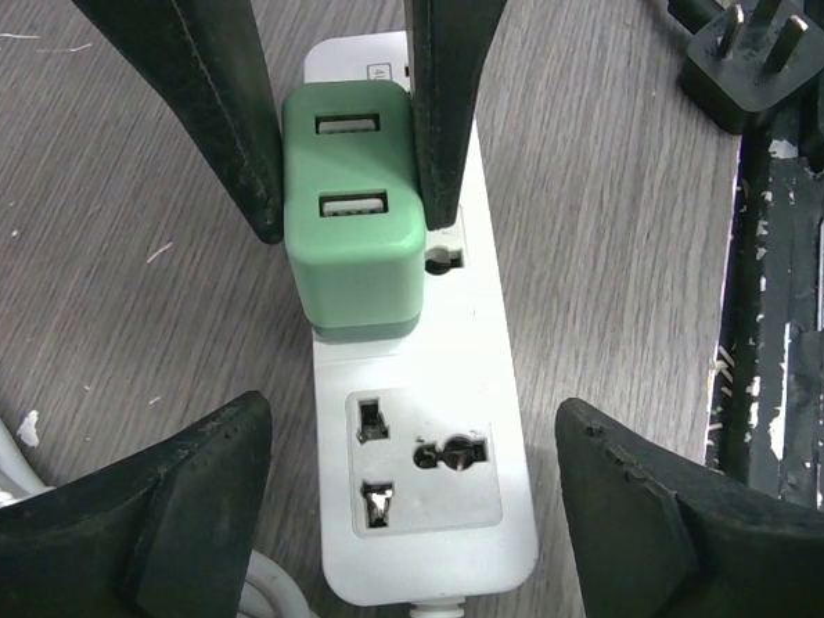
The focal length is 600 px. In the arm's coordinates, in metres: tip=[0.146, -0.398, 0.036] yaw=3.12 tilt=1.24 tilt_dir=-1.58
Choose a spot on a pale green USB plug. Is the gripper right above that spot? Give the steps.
Pale green USB plug: pixel (355, 218)
Where the gripper would land: (412, 408)
Gap right in the image ≈ -0.006 m
Gap up in the image ≈ 0.021 m
Image right, in the arm's axes = (cos(yaw), sin(yaw)) = (cos(3.12), sin(3.12)) = (-1.000, 0.022)
Image up, in the arm's axes = (-sin(yaw), cos(yaw)) = (-0.022, -1.000)
Move = gap right × image right + gap up × image up = -0.006 × (-1.000, 0.022) + 0.021 × (-0.022, -1.000) = (0.006, -0.021) m
Goal = tip + move = (0.146, -0.398) + (0.006, -0.021) = (0.152, -0.419) m
Distance to move = √(0.006² + (-0.021)²) = 0.022 m
Lined up (within 0.02 m)? 0.022 ≥ 0.02, so no
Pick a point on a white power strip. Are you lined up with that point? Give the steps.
White power strip: pixel (428, 525)
Where the gripper would land: (412, 408)
Gap right in the image ≈ 0.005 m
Gap up in the image ≈ -0.029 m
Image right, in the arm's axes = (cos(yaw), sin(yaw)) = (cos(3.12), sin(3.12)) = (-1.000, 0.022)
Image up, in the arm's axes = (-sin(yaw), cos(yaw)) = (-0.022, -1.000)
Move = gap right × image right + gap up × image up = 0.005 × (-1.000, 0.022) + (-0.029) × (-0.022, -1.000) = (-0.004, 0.029) m
Goal = tip + move = (0.146, -0.398) + (-0.004, 0.029) = (0.142, -0.369) m
Distance to move = √((-0.004)² + 0.029²) = 0.029 m
Lined up (within 0.02 m)? 0.029 ≥ 0.02, so no
